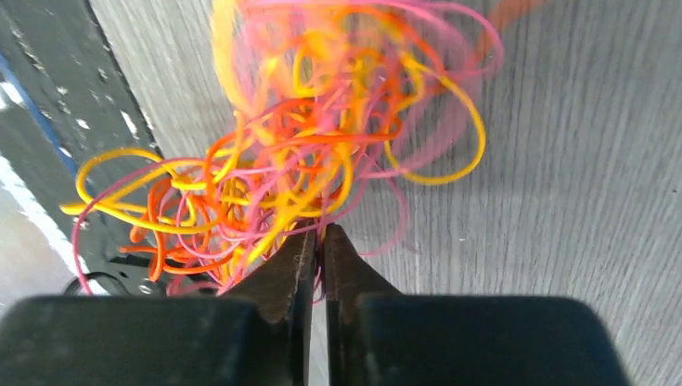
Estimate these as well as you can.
The camera sees the point at (370, 254) at a depth of 7.5 in.
Comparing the point at (402, 201) and the point at (299, 140), the smaller distance from the camera belongs to the point at (299, 140).
The distance of the point at (299, 140) from the point at (385, 57) is about 1.6 in.
